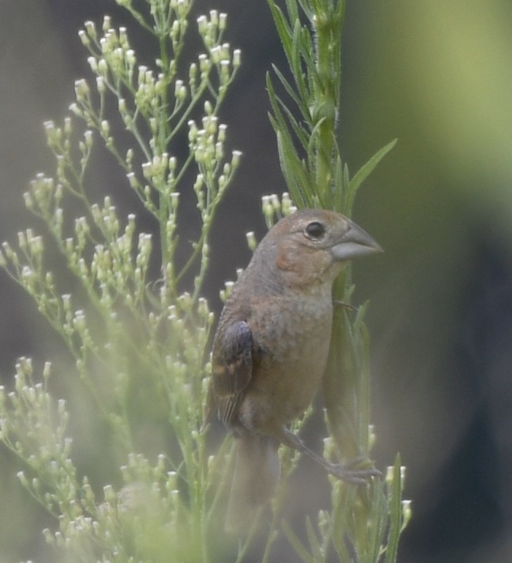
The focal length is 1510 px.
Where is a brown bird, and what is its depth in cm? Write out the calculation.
Position in the image: (278, 347)
Opposite edges: (237, 529), (311, 209)
Apparent span = √((311 − 237)² + (529 − 209)²) = 328 px
Real span ≈ 14.2 cm
Depth = focal length × real span / apparent span = 1510 × 14.2 / 328 = 65.4 cm
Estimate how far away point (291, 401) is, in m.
0.642
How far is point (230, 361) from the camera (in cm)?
66.4
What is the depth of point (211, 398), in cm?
69.3
